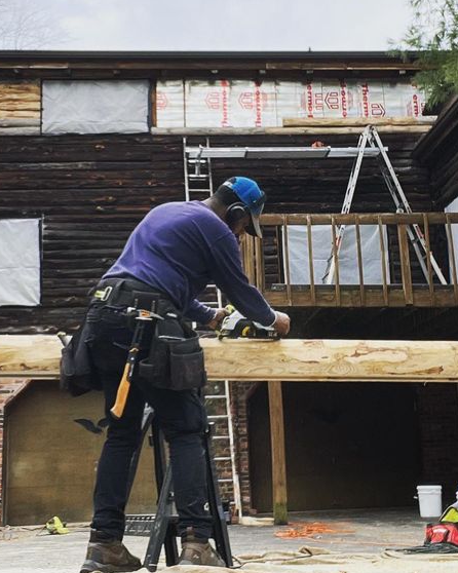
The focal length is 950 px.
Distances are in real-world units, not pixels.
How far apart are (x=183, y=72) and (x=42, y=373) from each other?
478 inches

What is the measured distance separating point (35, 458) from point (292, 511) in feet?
15.1

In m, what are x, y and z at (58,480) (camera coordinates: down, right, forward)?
(3.07, -2.72, 15.37)

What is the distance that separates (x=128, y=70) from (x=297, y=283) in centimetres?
484

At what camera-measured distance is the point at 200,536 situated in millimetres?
4488

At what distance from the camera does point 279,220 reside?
42.7 feet

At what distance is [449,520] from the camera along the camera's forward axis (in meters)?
7.05

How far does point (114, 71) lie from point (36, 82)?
1.39 metres

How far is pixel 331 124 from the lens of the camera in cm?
1659

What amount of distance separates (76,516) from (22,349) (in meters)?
10.6

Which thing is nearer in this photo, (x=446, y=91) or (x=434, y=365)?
(x=434, y=365)

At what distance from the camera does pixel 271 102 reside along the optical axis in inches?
658

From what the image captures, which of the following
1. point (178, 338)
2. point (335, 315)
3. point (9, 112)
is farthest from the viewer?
point (9, 112)

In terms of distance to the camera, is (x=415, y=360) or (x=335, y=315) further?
(x=335, y=315)

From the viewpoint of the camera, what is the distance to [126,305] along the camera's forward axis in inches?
171

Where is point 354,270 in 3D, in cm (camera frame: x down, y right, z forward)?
(-26, 206, 1554)

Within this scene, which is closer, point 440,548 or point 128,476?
point 128,476

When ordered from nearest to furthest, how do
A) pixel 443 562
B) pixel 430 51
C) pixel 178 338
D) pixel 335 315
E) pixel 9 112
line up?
pixel 178 338 → pixel 443 562 → pixel 430 51 → pixel 335 315 → pixel 9 112

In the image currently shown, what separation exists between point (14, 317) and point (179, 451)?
1157 centimetres

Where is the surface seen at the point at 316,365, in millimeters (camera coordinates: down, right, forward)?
(442, 497, 5408)

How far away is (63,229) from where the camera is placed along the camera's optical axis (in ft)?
52.4

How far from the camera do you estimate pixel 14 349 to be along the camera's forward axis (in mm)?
5227

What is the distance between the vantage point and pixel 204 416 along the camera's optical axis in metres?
4.58
